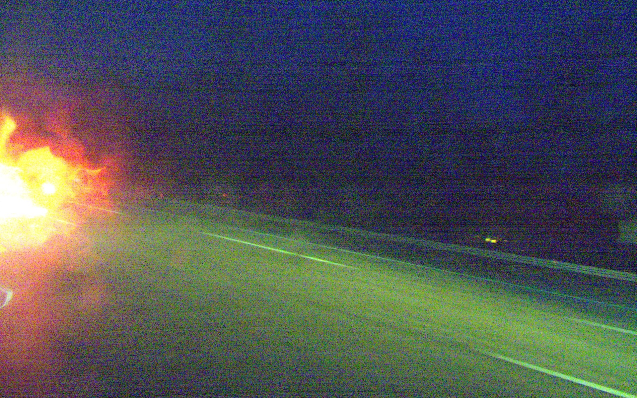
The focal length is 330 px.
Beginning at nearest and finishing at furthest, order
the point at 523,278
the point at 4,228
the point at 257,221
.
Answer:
the point at 4,228 → the point at 523,278 → the point at 257,221

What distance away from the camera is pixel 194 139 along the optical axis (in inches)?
1502

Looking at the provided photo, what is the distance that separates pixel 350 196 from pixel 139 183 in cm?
3844

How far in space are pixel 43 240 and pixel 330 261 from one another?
7140 mm

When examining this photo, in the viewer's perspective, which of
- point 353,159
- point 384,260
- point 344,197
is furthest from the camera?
point 344,197

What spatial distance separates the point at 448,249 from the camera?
15.3 m

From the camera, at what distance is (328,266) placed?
9.28 meters

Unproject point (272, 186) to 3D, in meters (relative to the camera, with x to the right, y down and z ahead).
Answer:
(-6.88, -2.90, 47.09)

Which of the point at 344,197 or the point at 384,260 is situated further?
the point at 344,197

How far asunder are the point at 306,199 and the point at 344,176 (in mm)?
9136

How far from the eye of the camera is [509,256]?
14.2m

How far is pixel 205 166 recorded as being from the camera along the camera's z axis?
37660 mm

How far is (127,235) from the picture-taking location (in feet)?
32.3

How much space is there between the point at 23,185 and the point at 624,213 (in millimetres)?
54743

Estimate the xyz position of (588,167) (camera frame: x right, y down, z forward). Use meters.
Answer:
(34.22, -4.94, 41.67)

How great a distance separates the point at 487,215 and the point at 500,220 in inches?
42.4

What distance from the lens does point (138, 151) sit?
51.9m

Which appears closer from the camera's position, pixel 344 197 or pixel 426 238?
pixel 426 238

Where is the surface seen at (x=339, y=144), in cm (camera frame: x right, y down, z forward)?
(170, -538, 2860)

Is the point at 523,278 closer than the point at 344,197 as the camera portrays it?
Yes

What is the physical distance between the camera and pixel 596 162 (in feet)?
136

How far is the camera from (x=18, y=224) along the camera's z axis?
719 centimetres

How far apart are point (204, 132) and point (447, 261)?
34782mm
